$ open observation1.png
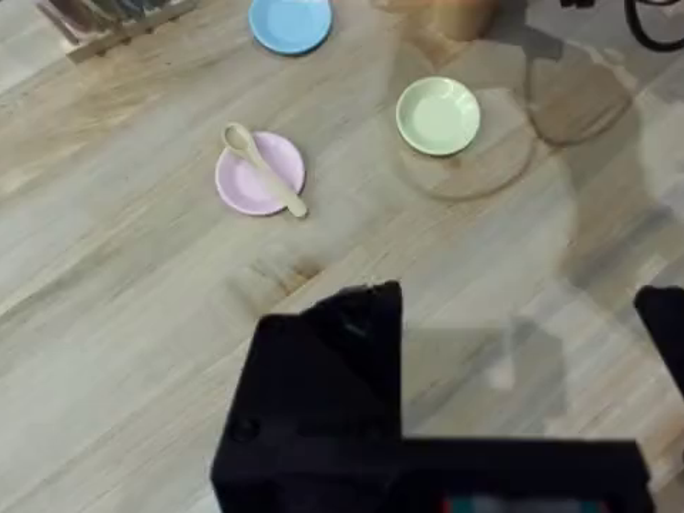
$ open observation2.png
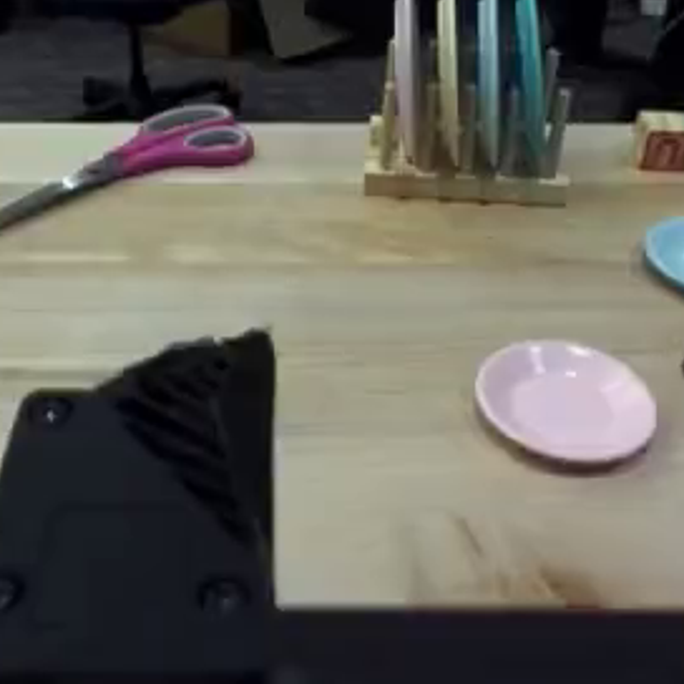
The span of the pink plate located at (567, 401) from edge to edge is 8 cm.
